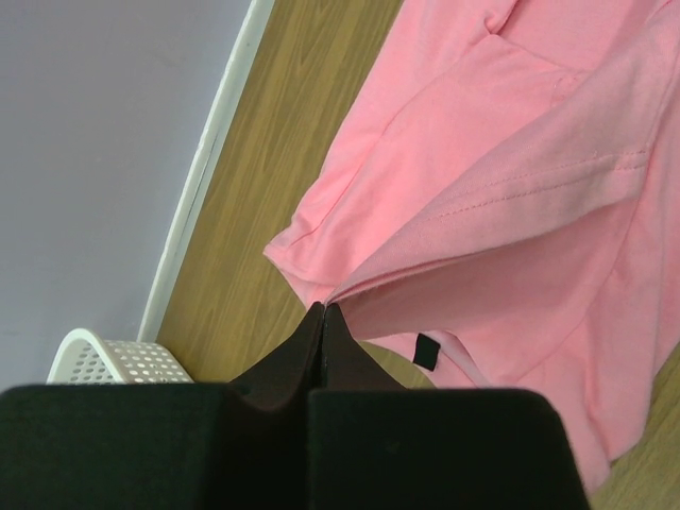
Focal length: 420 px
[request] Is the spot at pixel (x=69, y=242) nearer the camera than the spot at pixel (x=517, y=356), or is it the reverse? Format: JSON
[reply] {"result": "spot at pixel (x=517, y=356)"}
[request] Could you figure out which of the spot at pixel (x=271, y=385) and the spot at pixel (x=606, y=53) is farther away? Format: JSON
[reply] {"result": "spot at pixel (x=606, y=53)"}
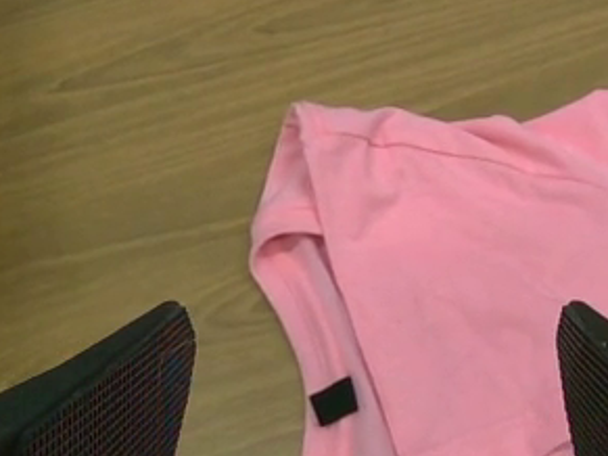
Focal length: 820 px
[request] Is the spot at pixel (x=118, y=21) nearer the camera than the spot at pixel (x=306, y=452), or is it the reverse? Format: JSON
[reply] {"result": "spot at pixel (x=306, y=452)"}
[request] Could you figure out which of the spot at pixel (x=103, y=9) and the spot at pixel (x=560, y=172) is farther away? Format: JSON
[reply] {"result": "spot at pixel (x=103, y=9)"}
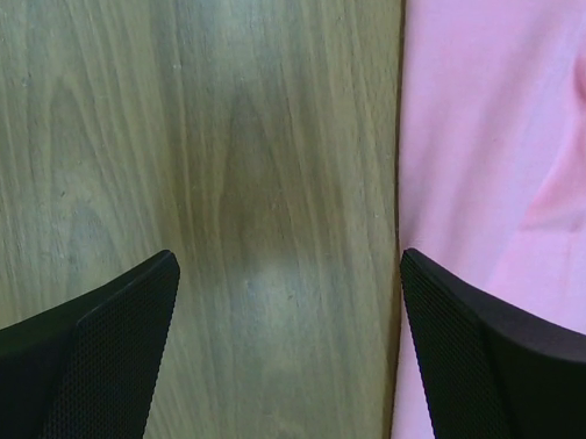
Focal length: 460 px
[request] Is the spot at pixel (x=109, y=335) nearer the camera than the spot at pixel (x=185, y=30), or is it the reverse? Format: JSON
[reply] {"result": "spot at pixel (x=109, y=335)"}
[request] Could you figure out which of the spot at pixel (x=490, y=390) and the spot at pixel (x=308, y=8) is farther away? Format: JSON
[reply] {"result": "spot at pixel (x=308, y=8)"}
